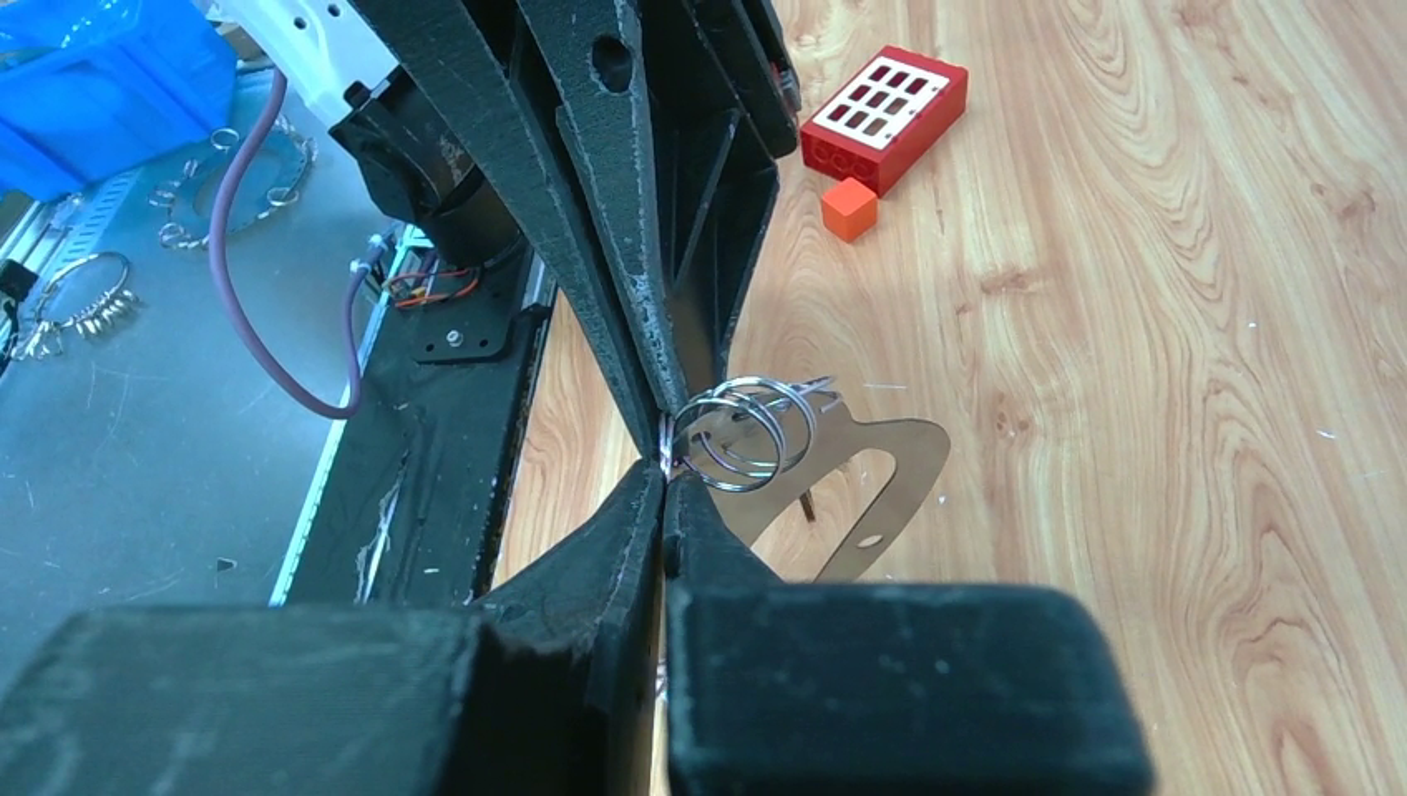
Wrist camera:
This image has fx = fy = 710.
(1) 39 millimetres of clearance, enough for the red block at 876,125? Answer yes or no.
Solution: No.
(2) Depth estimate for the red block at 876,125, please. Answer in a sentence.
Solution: The distance from the camera to the red block at 876,125 is 45 centimetres.
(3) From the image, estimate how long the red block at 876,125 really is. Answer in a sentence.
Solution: Along its longest axis, the red block at 876,125 measures 10 centimetres.
